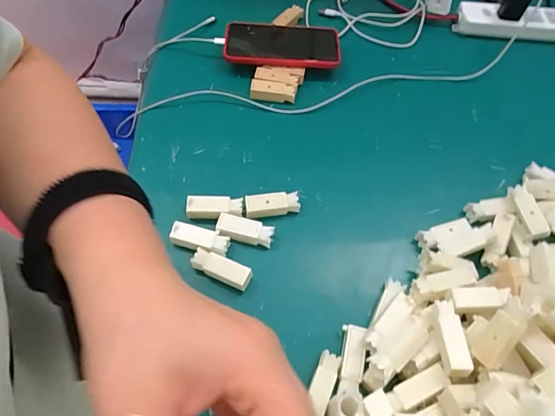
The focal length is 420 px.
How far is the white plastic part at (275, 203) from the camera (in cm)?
48.6
